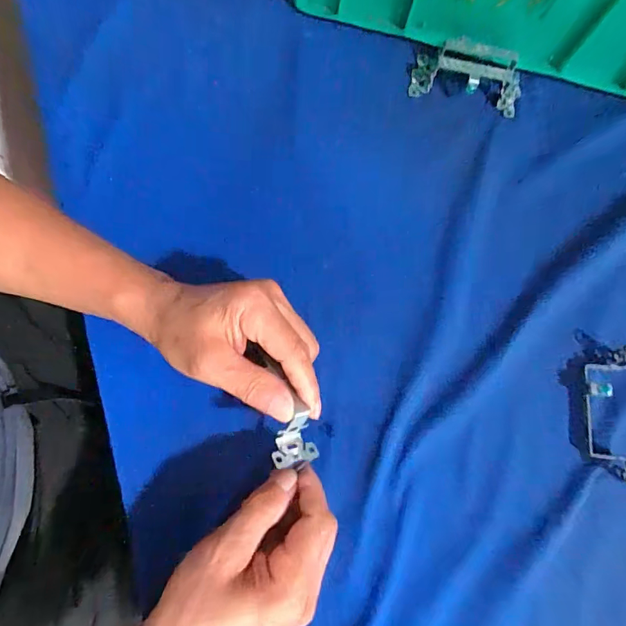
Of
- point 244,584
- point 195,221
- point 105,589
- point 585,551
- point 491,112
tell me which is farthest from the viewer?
point 195,221

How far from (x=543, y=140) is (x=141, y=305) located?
405 mm

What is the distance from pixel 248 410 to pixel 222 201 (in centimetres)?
61.4

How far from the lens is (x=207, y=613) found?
21.9 cm

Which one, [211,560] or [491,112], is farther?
[491,112]

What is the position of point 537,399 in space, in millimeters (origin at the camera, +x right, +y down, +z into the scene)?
(180, 70, 332)

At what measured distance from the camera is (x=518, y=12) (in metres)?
0.374

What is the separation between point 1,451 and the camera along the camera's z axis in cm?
31.7

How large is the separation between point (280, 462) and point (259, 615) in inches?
3.08

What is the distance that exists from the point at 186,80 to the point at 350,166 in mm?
346

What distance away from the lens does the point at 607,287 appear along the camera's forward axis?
364 millimetres

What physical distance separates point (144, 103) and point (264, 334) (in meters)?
0.632

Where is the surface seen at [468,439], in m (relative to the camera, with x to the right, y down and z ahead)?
(0.120, 0.098, 0.320)

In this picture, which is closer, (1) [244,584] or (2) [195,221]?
(1) [244,584]

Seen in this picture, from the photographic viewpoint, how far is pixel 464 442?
31.9cm

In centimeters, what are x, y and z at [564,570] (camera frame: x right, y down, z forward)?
(18.3, 18.8, 30.1)

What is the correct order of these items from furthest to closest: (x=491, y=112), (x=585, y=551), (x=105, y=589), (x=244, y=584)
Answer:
(x=491, y=112), (x=105, y=589), (x=585, y=551), (x=244, y=584)

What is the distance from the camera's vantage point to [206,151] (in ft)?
2.475

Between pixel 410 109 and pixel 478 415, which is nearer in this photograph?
pixel 478 415

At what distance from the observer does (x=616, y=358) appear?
340mm

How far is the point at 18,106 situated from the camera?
2.471ft

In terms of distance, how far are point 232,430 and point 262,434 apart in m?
0.023

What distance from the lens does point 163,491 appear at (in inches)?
12.00
